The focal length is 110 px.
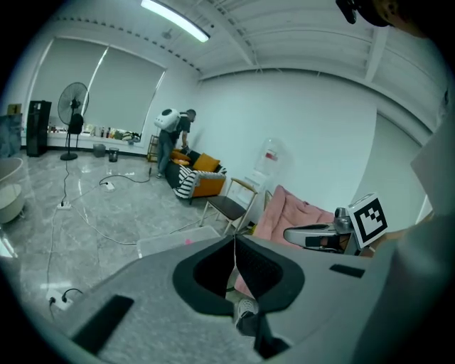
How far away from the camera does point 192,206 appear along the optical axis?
5.176 ft

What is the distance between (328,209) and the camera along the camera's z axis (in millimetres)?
1049

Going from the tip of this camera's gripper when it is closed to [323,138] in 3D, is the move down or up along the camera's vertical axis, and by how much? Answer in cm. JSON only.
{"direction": "up", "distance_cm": 60.5}

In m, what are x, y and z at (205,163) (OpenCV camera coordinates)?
(-0.479, -0.333, 1.942)

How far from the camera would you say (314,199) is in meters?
1.159

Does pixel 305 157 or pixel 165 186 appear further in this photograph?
pixel 165 186

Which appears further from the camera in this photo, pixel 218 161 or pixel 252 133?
pixel 218 161

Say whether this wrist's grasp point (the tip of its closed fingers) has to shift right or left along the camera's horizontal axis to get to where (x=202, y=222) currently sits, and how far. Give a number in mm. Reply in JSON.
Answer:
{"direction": "left", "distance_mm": 359}

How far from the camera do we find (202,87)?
8.134 feet

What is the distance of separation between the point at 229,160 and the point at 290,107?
1.300 m

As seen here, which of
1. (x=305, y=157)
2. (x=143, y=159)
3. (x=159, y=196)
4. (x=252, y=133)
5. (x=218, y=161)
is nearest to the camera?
(x=305, y=157)

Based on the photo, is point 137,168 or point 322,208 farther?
point 137,168

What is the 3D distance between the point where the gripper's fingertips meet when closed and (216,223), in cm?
143.0

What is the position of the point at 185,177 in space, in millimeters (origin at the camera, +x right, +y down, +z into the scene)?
(-661, -63, 1457)

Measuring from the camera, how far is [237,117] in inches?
70.83

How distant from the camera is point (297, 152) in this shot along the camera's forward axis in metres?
1.276

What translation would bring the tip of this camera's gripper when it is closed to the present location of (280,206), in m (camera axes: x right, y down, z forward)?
(0.402, 0.161, 0.742)

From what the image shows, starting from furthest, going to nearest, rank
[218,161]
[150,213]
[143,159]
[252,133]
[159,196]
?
[143,159] > [218,161] > [252,133] > [159,196] > [150,213]

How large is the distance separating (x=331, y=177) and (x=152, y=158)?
11.763 ft

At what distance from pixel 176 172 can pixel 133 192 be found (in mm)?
725

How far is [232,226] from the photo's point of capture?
58.99 inches

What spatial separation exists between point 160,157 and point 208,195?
1.242 m

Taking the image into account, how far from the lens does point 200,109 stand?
7.973 feet

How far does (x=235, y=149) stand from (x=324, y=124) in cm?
139.4

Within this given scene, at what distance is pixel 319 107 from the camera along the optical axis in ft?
3.485

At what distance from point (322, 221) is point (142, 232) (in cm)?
166.3

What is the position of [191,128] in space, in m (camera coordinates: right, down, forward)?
(-1.059, -1.414, 2.574)
